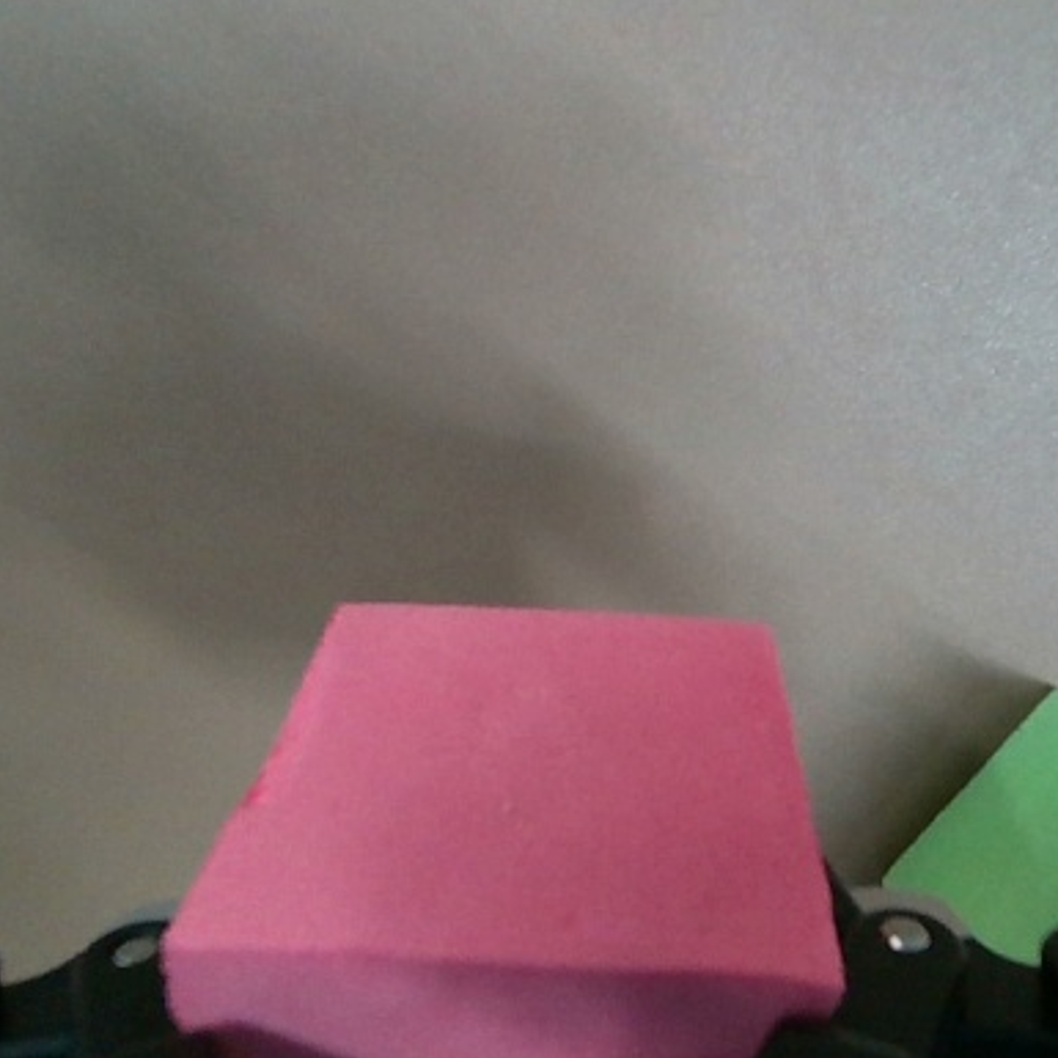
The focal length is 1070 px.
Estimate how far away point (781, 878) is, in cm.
10.1
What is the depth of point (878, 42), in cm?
19.7
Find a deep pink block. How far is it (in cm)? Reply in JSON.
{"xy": [515, 853], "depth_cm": 10.1}
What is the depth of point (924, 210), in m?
0.203
